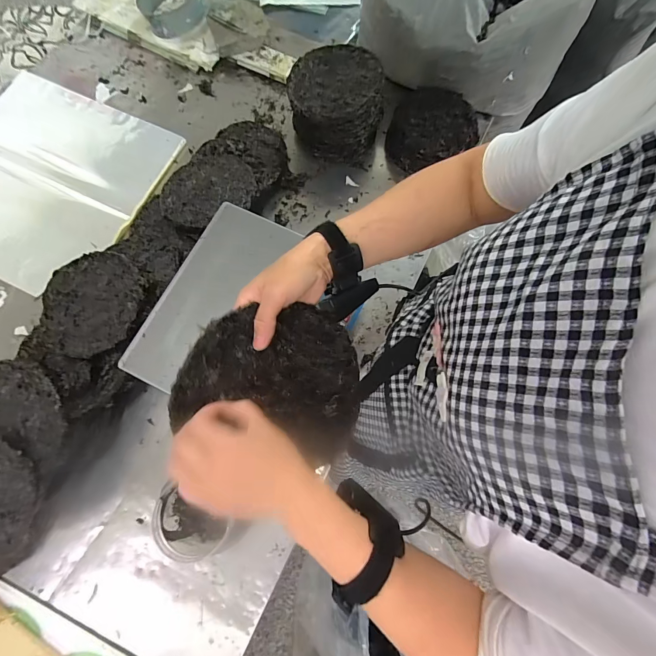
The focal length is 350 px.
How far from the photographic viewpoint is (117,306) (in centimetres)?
64.1

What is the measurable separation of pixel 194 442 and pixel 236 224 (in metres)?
0.444

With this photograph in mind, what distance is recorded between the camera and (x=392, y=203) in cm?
37.8

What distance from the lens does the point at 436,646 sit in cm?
26.2

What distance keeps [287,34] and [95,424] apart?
1170mm

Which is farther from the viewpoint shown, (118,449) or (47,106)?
(47,106)

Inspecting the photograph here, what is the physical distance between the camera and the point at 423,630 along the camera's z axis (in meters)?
0.266

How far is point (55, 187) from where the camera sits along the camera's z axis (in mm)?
898

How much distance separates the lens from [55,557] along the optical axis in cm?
65.3

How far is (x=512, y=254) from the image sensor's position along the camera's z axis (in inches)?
9.99

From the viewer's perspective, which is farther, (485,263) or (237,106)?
(237,106)

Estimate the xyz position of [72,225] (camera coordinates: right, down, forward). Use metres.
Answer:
(-0.620, -0.249, 0.854)

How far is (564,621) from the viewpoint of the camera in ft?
0.686

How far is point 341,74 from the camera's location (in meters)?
0.785

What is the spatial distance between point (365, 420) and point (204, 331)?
0.307 meters

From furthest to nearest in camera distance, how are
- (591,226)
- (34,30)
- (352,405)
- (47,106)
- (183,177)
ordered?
1. (34,30)
2. (47,106)
3. (183,177)
4. (352,405)
5. (591,226)

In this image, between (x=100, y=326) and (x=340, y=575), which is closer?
(x=340, y=575)

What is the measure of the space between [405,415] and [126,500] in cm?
58.6

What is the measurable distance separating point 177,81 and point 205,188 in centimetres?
47.5

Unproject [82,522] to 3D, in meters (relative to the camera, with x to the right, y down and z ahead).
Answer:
(-0.467, 0.370, 0.669)

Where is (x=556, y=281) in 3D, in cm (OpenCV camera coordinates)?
(13.7, -2.8, 21.0)

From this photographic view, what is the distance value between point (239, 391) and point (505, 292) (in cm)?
24.8

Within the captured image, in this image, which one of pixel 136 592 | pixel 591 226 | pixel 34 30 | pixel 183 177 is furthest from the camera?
pixel 34 30
